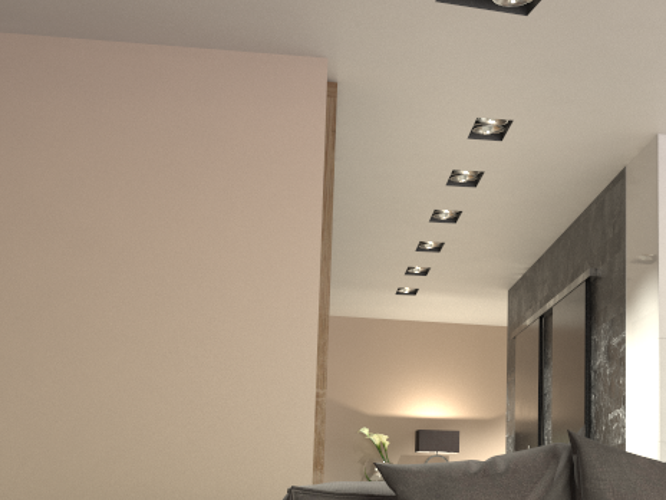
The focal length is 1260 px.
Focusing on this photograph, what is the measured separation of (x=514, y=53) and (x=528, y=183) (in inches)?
82.3

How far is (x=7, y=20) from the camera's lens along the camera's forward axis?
5316 mm

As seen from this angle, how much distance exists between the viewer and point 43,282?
17.2 feet

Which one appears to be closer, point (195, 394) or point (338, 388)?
point (195, 394)

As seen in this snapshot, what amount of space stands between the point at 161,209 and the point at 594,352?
3066 millimetres

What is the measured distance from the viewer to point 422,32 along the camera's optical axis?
5091 mm

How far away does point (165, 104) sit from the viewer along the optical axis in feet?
17.7

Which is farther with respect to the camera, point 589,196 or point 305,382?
point 589,196

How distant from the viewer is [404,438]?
40.8 feet

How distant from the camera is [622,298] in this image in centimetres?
671

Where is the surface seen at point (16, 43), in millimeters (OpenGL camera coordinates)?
(-1227, 813, -5441)

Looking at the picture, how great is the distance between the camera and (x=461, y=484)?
8.66 ft

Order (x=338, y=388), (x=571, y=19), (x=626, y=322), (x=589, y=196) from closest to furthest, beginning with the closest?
(x=571, y=19), (x=626, y=322), (x=589, y=196), (x=338, y=388)

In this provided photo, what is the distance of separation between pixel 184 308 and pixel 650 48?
215 centimetres

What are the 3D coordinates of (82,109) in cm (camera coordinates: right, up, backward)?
(-97, 55, -539)

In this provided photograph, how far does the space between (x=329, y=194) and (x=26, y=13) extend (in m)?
1.37

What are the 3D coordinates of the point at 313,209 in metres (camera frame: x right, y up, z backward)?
(-0.07, 0.17, -5.33)

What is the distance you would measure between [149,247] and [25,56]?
91cm

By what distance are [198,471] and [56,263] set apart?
988 millimetres

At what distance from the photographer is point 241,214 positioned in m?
5.32

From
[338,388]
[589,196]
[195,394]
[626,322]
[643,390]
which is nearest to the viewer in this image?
[195,394]

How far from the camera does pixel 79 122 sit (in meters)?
5.38

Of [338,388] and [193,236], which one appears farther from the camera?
[338,388]
